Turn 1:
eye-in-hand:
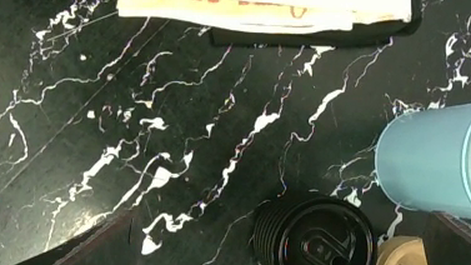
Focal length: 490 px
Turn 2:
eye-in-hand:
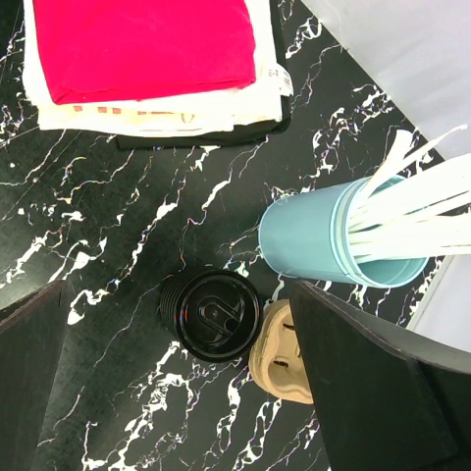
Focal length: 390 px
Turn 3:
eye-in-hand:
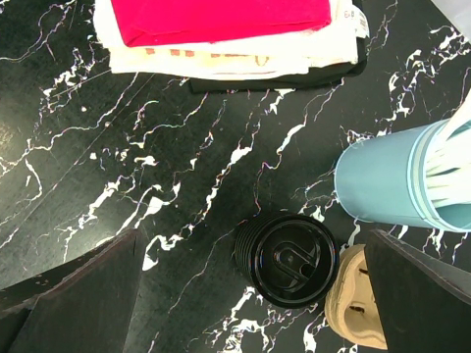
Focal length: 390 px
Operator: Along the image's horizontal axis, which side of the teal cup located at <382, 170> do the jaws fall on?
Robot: Left
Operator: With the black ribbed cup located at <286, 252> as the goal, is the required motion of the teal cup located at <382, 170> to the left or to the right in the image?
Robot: Left
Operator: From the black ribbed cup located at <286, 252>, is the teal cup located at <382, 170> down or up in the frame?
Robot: Up
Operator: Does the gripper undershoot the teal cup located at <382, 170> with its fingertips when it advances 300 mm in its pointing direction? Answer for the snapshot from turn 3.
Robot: No
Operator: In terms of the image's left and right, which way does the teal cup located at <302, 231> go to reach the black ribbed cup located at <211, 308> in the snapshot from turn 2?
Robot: Left
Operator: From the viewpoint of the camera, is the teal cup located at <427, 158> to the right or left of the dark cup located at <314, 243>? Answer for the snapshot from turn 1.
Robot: Right
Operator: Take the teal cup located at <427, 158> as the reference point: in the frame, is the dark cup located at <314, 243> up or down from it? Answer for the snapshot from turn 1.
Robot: Down
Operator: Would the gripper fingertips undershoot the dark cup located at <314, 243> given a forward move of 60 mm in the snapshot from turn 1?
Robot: Yes
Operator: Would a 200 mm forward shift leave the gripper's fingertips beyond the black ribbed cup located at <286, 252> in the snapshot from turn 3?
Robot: Yes
